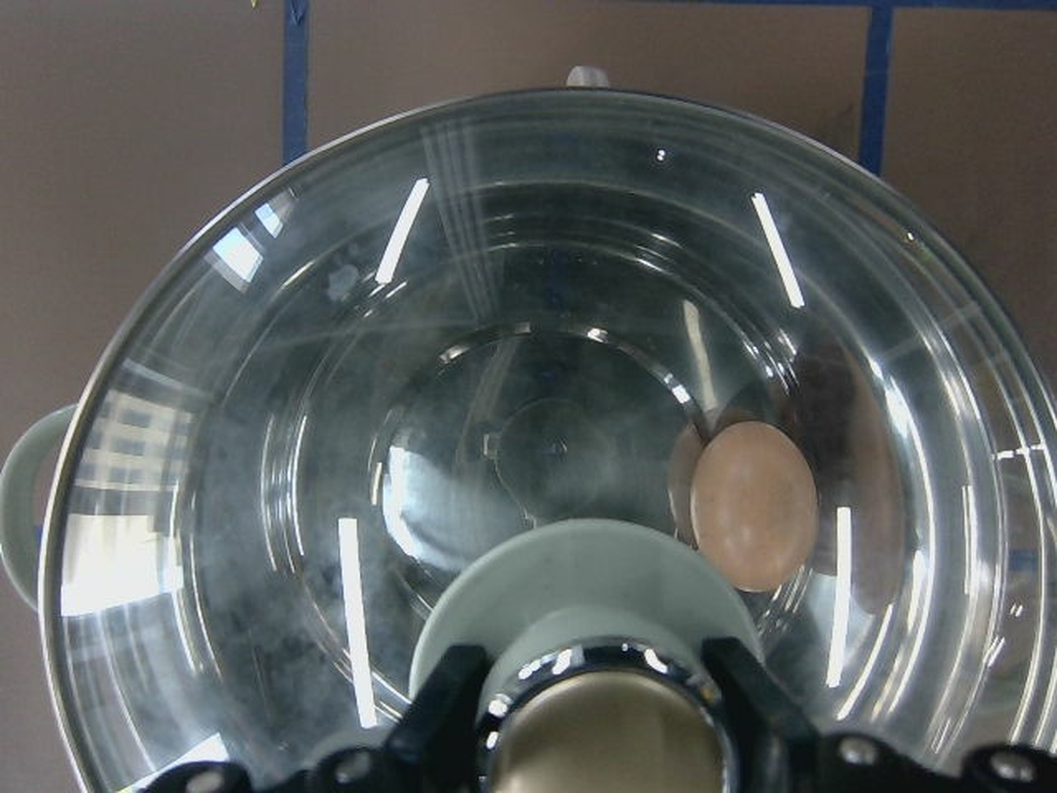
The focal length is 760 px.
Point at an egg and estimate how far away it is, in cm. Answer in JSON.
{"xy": [753, 499], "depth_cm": 25.1}
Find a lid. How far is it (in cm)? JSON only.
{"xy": [483, 326], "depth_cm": 25.3}
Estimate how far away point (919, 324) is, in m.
0.187
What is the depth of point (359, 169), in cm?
18.7
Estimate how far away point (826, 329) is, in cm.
21.1
